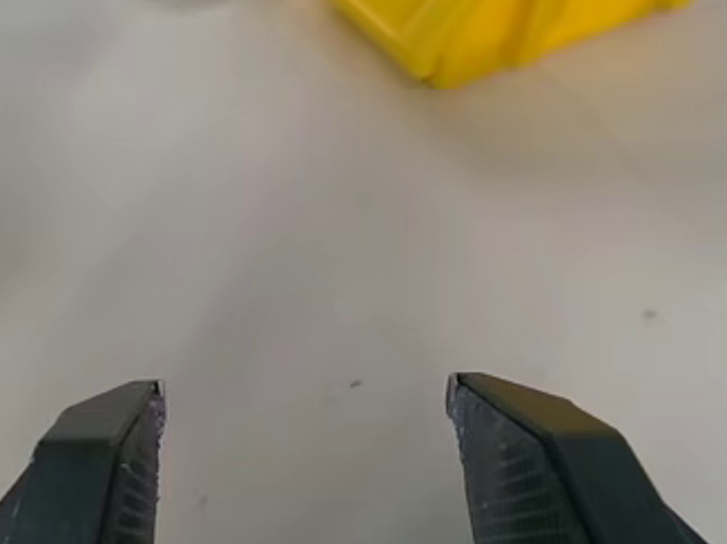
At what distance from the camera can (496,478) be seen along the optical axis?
0.289 feet

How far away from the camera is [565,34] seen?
356 mm

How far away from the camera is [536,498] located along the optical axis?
0.08 metres

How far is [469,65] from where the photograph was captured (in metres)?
0.33

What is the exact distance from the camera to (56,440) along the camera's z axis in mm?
74

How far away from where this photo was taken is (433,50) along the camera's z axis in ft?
1.02
